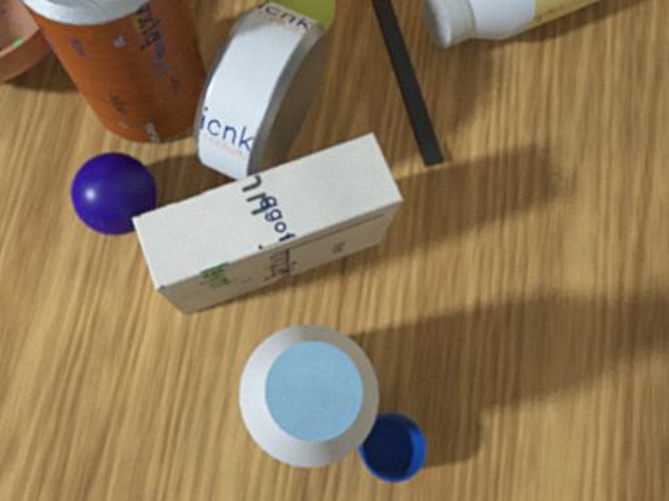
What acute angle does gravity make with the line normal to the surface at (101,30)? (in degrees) approx. 90 degrees
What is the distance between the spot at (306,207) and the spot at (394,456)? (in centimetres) approx. 13.4cm
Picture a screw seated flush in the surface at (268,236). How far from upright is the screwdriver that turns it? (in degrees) approx. 1 degree
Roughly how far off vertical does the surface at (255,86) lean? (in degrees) approx. 70 degrees
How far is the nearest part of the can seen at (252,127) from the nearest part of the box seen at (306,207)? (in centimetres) approx. 1.0cm
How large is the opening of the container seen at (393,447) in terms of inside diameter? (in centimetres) approx. 2.8cm
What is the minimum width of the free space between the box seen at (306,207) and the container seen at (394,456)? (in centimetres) approx. 8.0cm
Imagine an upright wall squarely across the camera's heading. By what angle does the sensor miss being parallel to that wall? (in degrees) approx. 76 degrees
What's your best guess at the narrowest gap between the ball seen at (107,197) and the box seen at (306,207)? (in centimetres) approx. 1.6cm
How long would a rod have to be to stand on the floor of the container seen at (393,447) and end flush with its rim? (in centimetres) approx. 2.1cm
